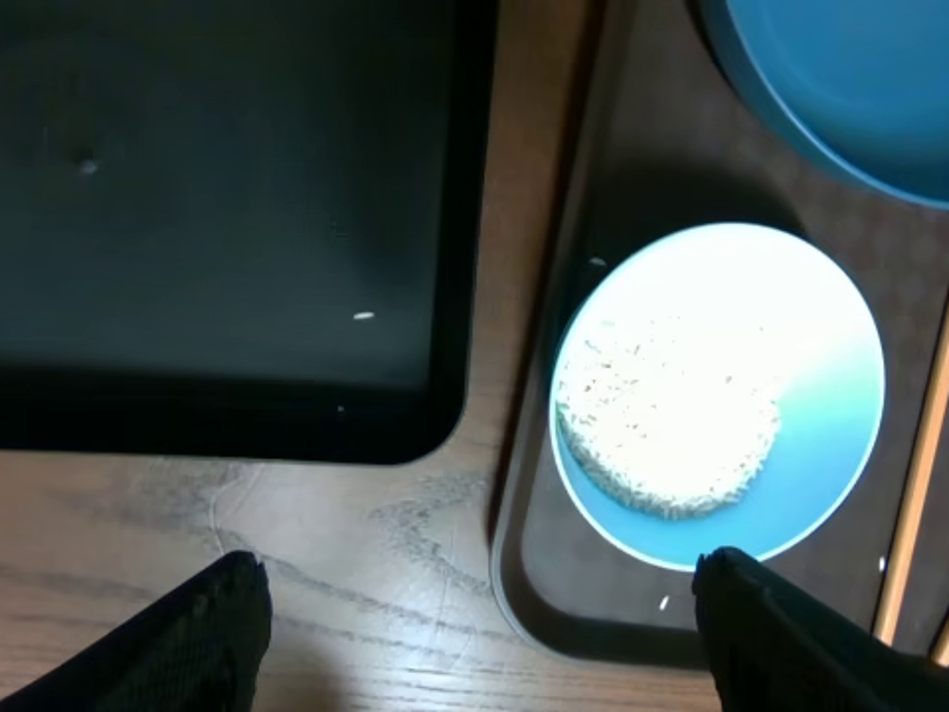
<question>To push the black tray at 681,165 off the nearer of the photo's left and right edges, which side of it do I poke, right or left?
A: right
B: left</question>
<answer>B: left</answer>
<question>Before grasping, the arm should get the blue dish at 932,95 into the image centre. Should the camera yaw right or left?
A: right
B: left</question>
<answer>A: right</answer>
